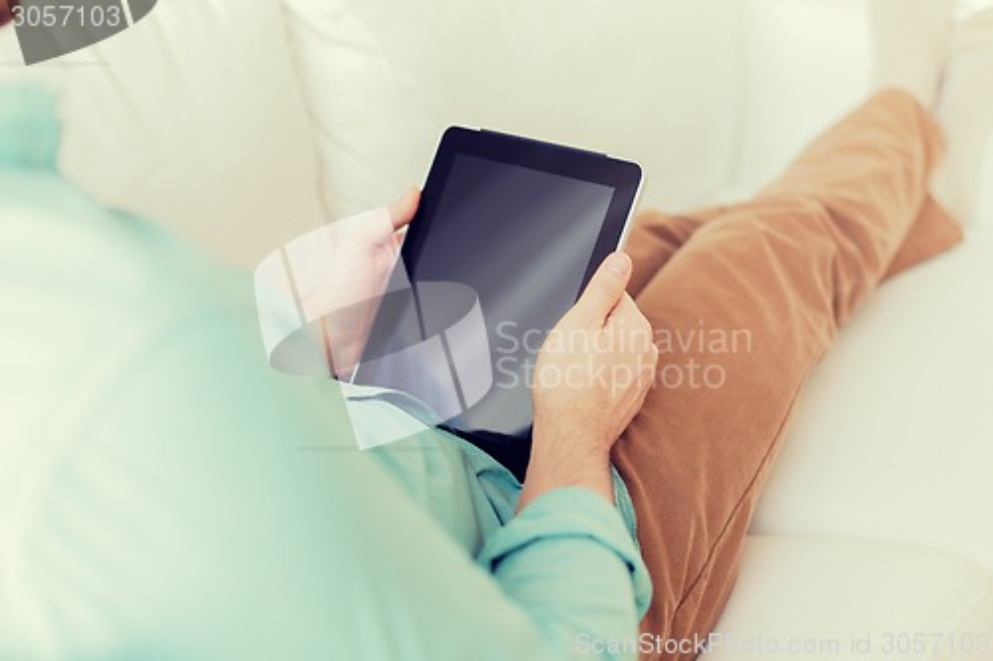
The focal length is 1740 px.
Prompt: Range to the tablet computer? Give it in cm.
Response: That's 126 centimetres.

